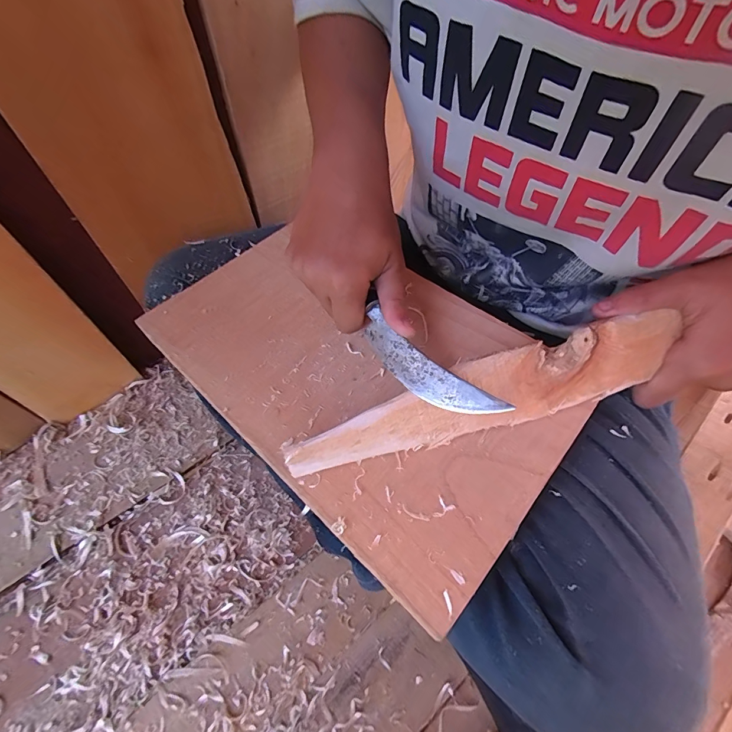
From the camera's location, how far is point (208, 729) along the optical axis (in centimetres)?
34.1

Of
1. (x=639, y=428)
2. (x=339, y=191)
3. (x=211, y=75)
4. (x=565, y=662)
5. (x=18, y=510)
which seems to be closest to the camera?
(x=565, y=662)

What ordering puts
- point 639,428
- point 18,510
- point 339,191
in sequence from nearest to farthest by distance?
point 339,191 < point 639,428 < point 18,510

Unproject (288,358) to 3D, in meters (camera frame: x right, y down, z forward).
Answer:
(-0.062, -0.006, 0.300)

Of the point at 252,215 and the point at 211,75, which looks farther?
the point at 252,215

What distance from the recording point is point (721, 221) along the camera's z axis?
0.684 feet

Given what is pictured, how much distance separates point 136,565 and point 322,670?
0.751ft

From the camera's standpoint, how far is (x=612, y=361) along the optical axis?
256mm

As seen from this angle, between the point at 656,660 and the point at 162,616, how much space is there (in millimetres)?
423

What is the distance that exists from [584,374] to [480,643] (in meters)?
0.179

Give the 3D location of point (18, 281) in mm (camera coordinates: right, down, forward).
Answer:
(-336, -82, 365)

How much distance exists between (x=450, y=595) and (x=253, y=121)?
472mm

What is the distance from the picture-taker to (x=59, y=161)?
0.334m

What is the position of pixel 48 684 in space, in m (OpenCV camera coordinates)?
(-0.303, 0.305, 0.362)

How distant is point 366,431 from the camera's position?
23.8cm

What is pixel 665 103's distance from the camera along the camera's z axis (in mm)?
183

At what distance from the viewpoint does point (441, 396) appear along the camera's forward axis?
23.1 centimetres

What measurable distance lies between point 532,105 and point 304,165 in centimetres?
33.0

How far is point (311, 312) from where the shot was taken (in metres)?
0.325

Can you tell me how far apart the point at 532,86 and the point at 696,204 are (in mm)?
113

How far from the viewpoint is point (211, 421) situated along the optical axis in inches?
19.91

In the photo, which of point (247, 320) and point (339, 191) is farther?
point (247, 320)
